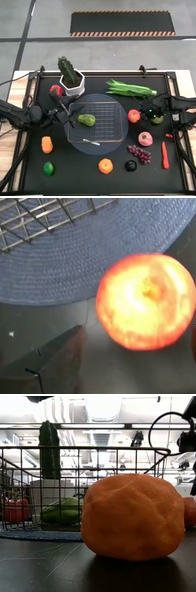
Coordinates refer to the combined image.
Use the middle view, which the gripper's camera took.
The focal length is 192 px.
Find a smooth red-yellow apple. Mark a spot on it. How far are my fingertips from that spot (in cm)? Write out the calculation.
Where the fingertips would meet: pixel (141, 335), depth ≈ 10.9 cm
Smooth red-yellow apple: pixel (147, 300), depth ≈ 12.1 cm
Forward = object depth − fingertip depth = 12.1 − 10.9 = 1.2 cm
Right of the fingertips ≈ 0.4 cm
Down from the fingertips ≈ -2.0 cm
Distance = √(forward² + right² + down²) = √(1.2² + 0.4² + (-2.0)²) = 2.4 cm
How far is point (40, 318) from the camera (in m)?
0.190
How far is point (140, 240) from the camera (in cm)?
19.4
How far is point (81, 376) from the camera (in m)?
0.180
